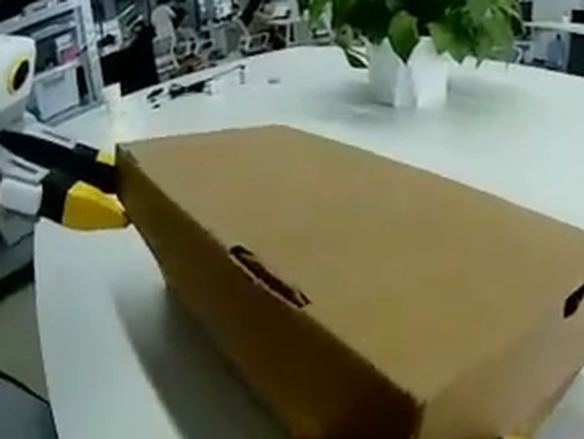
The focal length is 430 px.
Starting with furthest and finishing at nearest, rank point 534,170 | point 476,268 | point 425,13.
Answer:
point 425,13, point 534,170, point 476,268

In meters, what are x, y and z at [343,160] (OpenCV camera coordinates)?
(0.029, -0.035, 0.244)

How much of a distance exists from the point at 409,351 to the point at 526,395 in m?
0.046

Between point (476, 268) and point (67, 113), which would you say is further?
point (67, 113)

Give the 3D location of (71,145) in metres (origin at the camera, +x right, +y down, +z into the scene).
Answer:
(-0.180, -0.060, 0.305)

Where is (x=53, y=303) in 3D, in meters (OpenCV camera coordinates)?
(-0.247, 0.074, 0.375)

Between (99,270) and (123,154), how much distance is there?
0.572ft

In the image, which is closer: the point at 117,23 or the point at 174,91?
the point at 174,91

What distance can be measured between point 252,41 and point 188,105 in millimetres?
4737

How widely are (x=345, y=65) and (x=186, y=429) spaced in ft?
3.796

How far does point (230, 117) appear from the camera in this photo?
0.832 meters

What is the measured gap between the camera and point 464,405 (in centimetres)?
9.0

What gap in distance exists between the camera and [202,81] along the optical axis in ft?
3.936

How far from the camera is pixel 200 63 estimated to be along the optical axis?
5619mm

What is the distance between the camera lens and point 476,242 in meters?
0.148

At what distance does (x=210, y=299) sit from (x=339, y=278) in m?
0.062

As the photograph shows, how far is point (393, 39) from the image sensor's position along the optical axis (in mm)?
552

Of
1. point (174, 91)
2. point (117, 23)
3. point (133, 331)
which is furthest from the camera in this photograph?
point (117, 23)

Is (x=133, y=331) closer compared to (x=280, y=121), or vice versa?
(x=133, y=331)

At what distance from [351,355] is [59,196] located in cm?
23.3

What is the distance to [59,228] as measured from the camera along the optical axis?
53.5 centimetres

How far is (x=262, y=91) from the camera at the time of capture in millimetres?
1020

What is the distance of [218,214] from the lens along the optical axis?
0.180 m
